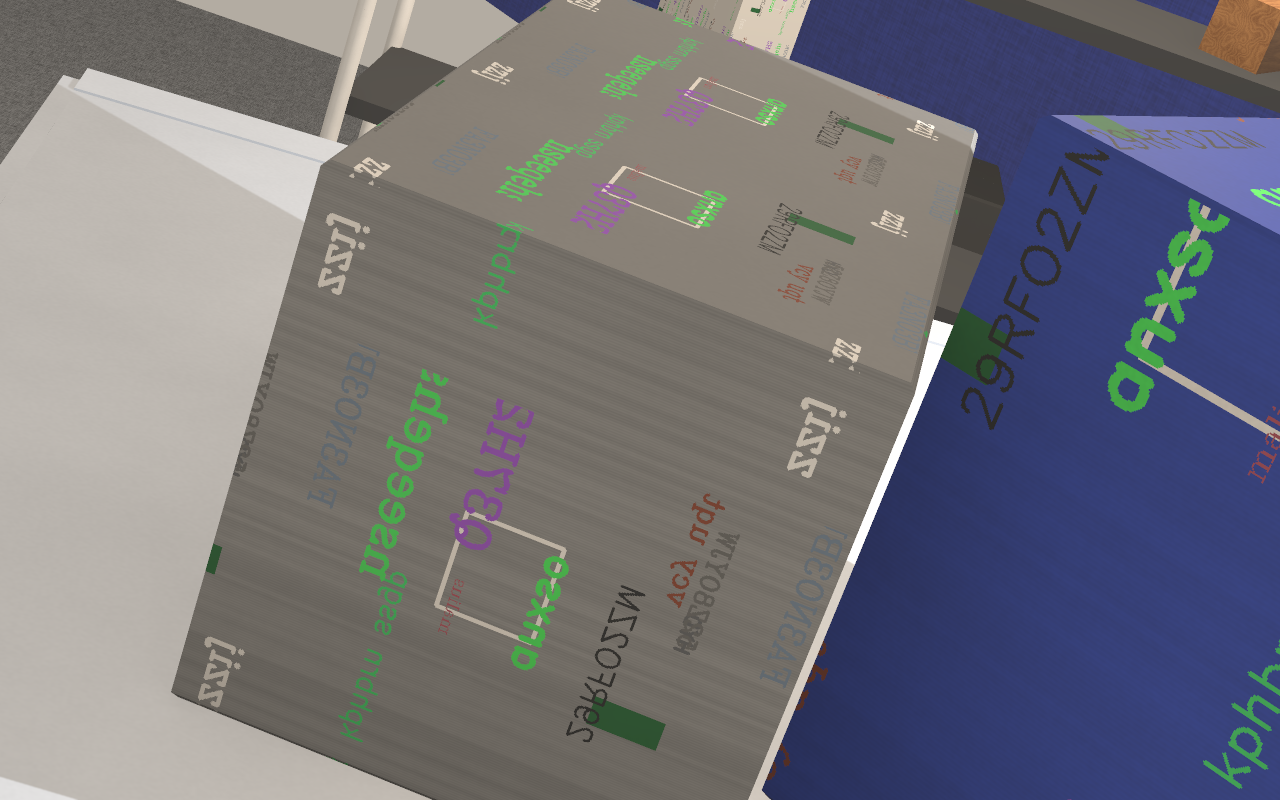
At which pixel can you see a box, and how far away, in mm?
(576, 414), 245 mm

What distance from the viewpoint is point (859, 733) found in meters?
0.279

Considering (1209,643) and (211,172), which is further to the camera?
(211,172)

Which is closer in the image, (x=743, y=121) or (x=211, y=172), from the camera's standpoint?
(x=743, y=121)

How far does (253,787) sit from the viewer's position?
25.7 cm

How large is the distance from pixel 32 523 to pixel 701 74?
0.114 m

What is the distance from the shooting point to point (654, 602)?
9.89 inches

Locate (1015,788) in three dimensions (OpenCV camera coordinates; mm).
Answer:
(44, 46, 265)

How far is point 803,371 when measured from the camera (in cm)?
23.9

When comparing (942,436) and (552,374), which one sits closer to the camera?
(552,374)

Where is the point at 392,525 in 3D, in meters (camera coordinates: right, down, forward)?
(-0.028, 0.014, 0.254)

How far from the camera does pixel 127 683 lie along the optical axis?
268 mm

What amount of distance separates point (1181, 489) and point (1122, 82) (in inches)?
159.49

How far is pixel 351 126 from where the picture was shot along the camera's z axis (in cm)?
440.2

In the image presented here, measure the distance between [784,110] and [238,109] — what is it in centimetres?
406.2

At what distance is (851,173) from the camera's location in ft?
1.000

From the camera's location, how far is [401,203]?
0.791 feet

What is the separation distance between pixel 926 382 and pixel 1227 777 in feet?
0.694
